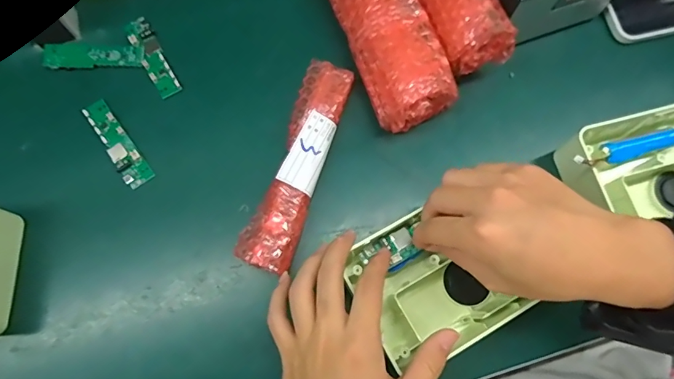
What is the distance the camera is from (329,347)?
290 millimetres

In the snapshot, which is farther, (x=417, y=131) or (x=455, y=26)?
(x=417, y=131)

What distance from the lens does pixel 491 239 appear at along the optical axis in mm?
264

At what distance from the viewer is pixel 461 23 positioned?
36.6 centimetres

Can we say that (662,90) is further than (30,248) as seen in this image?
Yes

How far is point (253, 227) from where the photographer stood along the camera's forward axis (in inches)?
14.60

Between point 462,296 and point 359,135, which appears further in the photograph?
point 359,135

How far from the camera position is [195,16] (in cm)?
44.8

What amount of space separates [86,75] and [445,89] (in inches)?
13.07

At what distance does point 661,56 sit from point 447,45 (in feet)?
0.782

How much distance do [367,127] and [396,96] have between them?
46 millimetres

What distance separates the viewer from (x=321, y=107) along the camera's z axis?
39.3cm

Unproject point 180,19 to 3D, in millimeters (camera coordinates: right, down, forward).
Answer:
(-160, -174, 446)

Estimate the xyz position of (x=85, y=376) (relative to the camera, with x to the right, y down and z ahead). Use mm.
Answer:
(-210, 156, 365)

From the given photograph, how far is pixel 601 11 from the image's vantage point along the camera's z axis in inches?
17.35

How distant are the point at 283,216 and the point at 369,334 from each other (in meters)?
0.125

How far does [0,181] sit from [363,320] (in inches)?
13.40

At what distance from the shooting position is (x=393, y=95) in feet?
1.224

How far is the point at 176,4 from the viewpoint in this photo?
45.2 centimetres

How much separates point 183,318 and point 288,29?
0.965 feet

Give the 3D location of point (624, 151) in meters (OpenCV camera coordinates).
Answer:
(0.254, -0.034, 0.387)
